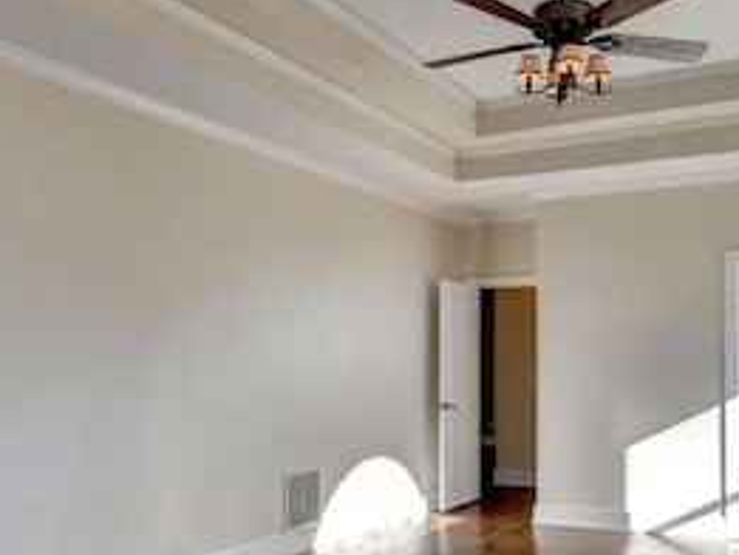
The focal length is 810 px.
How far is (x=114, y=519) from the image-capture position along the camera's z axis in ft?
13.9

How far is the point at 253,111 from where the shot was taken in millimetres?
4756

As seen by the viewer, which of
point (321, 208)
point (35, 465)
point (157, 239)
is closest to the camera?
point (35, 465)

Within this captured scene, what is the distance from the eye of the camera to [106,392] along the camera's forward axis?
14.1 feet

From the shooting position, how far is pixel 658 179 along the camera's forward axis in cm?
599

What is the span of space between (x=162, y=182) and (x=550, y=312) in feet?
10.4

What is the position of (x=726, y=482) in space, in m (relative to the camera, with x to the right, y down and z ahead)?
(2.61, 1.50, 5.53)

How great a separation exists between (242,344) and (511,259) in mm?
3206

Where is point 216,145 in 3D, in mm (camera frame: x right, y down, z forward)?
(-878, -756, 5122)

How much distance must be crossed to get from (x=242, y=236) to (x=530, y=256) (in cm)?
313

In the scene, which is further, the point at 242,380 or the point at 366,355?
the point at 366,355

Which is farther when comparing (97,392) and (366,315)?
(366,315)

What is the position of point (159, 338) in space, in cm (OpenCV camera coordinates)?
(-112, 36, 463)

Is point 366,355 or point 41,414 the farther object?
point 366,355

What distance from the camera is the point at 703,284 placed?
5794 mm

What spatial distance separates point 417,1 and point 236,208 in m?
1.71

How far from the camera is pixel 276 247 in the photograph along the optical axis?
5.49m

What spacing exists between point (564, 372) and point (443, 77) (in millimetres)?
2493

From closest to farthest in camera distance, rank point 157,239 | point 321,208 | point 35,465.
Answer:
point 35,465 < point 157,239 < point 321,208

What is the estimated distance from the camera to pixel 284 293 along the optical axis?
218 inches

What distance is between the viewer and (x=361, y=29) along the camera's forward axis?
468 centimetres

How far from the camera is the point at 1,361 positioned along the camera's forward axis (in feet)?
12.7

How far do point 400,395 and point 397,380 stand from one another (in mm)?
123
